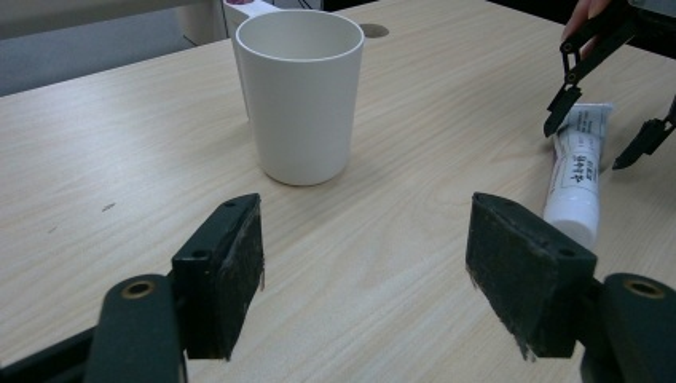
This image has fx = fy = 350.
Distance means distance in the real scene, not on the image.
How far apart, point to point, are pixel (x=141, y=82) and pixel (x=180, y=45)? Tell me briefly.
It comes to 177.6 centimeters.
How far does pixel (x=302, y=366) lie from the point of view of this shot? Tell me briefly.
Its depth is about 16.5 centimeters.
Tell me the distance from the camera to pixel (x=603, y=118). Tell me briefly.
Roughly 29.1 centimeters.
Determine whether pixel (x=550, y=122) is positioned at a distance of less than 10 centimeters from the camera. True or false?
False
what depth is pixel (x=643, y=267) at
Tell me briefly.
Estimated at 21.3 centimeters.
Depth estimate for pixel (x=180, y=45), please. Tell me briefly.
I'd estimate 185.4 centimeters.
